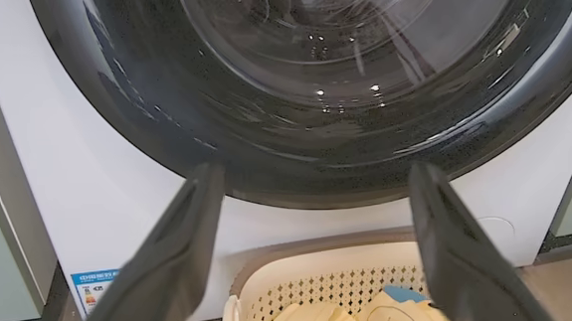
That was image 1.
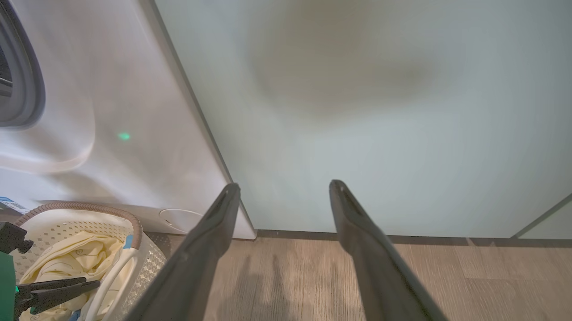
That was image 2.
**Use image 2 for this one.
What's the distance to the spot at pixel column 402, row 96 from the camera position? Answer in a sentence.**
The camera's distance to the spot at pixel column 402, row 96 comes out to 16 cm.

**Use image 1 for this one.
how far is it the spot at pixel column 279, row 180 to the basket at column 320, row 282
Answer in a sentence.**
The Euclidean distance from the spot at pixel column 279, row 180 to the basket at column 320, row 282 measures 19 cm.

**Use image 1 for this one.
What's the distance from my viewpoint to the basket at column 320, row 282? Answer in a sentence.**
Measured from the camera, the basket at column 320, row 282 is 59 cm away.

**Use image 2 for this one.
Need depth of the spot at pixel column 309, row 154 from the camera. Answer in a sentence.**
The spot at pixel column 309, row 154 sits 22 cm from the camera.

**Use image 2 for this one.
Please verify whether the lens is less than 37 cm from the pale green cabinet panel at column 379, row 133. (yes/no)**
Yes.

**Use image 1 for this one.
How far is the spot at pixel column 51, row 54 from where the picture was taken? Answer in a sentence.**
The spot at pixel column 51, row 54 sits 38 cm from the camera.

